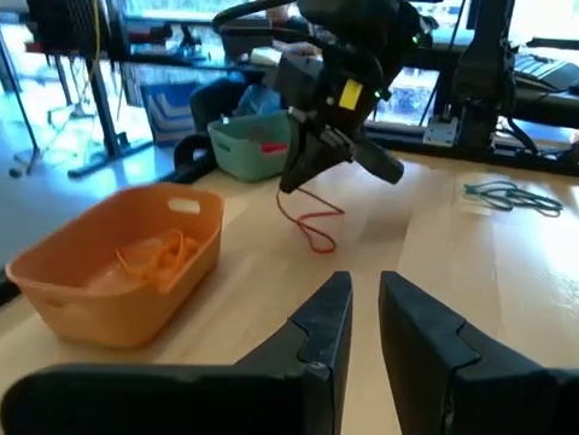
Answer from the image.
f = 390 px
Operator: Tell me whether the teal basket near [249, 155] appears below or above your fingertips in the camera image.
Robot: In the camera image, the teal basket near [249, 155] is above the fingertips.
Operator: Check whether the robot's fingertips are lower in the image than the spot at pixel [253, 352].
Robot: No.
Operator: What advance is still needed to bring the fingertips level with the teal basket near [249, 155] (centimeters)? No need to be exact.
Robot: Roughly 40 centimeters ahead of the tips.
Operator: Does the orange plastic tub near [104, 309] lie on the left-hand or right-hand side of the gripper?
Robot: Hmm, left.
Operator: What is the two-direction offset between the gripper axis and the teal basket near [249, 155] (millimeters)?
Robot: It's 114 millimeters left and 35 millimeters down.
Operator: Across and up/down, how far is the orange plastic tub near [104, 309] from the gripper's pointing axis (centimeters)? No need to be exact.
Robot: Shift 15 centimeters left and 8 centimeters down.
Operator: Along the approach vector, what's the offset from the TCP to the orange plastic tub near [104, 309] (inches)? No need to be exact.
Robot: About 4 inches, forward only.
